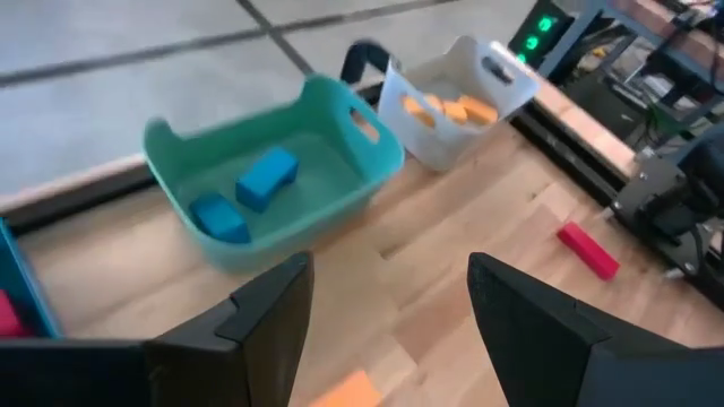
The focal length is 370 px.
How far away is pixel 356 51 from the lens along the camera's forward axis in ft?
1.679

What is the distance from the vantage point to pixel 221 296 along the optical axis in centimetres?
30.5

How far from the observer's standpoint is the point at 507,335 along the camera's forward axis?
0.085 metres

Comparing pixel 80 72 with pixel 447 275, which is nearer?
pixel 447 275

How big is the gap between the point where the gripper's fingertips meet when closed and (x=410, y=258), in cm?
27.1

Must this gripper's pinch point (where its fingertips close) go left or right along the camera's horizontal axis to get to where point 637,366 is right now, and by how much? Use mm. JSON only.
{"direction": "right", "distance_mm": 28}

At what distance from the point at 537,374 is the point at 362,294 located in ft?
0.895

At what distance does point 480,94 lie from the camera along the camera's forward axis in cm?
54.5

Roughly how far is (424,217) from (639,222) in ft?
0.984

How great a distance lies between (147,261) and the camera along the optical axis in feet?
0.999

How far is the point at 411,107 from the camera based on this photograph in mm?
429

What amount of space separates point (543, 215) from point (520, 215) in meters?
0.035

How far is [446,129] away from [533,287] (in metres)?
0.338

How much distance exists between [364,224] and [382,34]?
6.930 feet

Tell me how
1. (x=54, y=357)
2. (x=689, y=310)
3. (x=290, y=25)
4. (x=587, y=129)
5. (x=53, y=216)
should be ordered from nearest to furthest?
(x=54, y=357) → (x=53, y=216) → (x=689, y=310) → (x=587, y=129) → (x=290, y=25)

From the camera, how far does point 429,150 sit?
1.429 ft

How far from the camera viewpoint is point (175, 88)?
59.78 inches

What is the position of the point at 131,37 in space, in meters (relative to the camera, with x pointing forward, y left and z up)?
(1.615, 1.037, 0.755)

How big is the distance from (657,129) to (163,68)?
259.4 centimetres

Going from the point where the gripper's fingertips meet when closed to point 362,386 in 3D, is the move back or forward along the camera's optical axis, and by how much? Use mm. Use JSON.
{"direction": "forward", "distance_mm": 171}

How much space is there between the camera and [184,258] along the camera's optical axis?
0.314 metres

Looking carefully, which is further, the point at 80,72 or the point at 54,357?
the point at 80,72

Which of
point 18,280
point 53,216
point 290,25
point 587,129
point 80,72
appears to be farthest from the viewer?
point 290,25

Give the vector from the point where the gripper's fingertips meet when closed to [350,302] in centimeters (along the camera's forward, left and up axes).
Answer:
(22.3, 2.3, -6.7)

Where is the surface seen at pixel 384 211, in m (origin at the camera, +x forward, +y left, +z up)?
(0.401, -0.021, -0.005)

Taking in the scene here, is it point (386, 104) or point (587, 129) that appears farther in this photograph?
point (587, 129)

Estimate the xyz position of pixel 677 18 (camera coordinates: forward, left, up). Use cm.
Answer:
(111.3, -95.9, 57.8)
